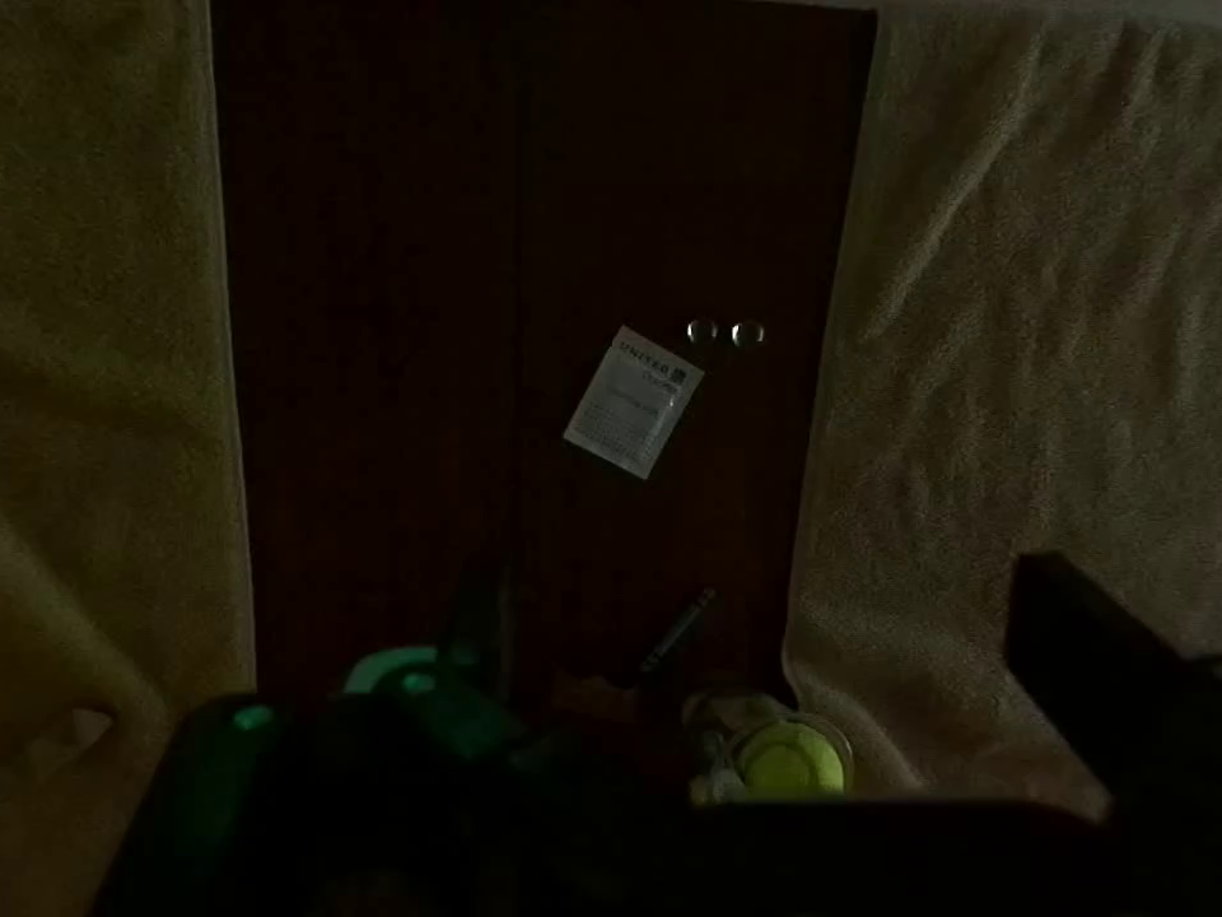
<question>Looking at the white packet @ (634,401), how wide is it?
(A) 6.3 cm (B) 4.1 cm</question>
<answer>(A)</answer>
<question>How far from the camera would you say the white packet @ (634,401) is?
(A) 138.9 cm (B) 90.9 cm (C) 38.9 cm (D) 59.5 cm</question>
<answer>(D)</answer>
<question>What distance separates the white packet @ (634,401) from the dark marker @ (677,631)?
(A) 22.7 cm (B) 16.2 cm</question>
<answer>(B)</answer>
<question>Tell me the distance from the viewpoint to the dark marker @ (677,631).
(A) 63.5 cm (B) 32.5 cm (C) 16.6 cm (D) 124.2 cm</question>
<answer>(A)</answer>
